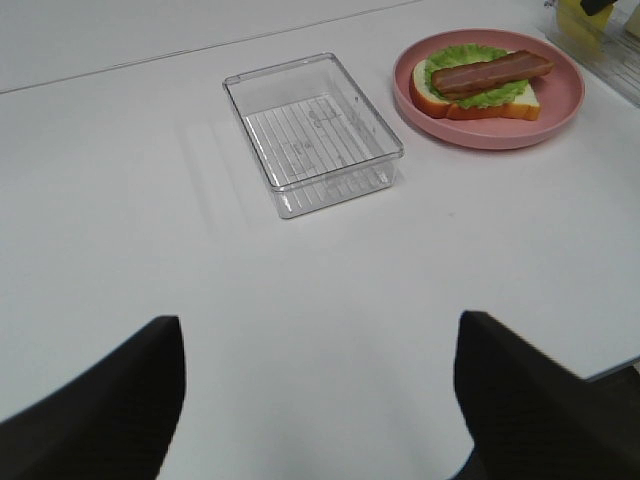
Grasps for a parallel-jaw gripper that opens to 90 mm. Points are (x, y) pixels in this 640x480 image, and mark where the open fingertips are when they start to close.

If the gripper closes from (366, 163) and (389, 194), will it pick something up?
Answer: Yes

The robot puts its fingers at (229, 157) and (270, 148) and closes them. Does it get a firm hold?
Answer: Yes

